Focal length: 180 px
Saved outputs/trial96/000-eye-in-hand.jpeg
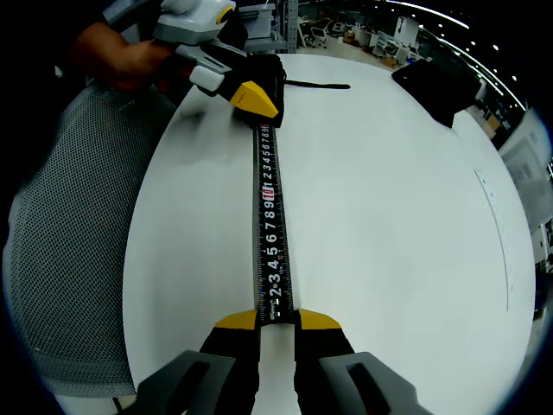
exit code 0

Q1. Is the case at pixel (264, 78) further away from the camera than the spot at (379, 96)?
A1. no

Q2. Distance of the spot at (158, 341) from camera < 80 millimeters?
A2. no

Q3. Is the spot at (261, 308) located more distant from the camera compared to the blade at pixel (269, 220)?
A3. no

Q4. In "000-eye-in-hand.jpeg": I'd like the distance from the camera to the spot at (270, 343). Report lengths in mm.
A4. 115 millimeters

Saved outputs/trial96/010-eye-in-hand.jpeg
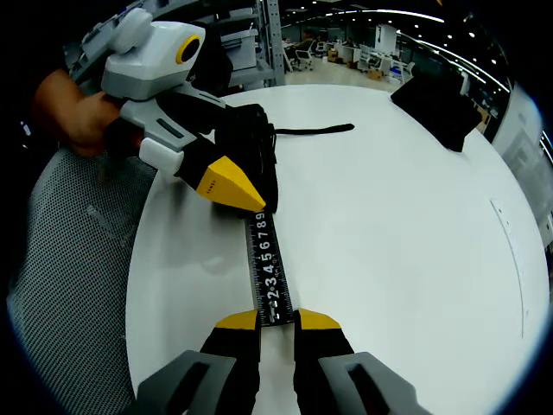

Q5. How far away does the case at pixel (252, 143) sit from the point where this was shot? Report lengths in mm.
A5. 147 millimeters

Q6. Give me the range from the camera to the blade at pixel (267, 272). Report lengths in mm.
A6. 120 millimeters

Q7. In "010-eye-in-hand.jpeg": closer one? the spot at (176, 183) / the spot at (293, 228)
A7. the spot at (293, 228)

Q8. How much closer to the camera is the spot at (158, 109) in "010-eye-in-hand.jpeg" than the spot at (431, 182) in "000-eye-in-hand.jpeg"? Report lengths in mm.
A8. 62 millimeters

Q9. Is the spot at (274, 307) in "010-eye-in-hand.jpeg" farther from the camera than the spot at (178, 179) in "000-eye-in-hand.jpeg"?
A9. no

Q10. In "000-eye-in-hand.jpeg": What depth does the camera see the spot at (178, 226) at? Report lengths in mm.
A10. 153 millimeters

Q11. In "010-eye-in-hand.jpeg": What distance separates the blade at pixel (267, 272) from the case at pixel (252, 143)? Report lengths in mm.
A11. 106 millimeters

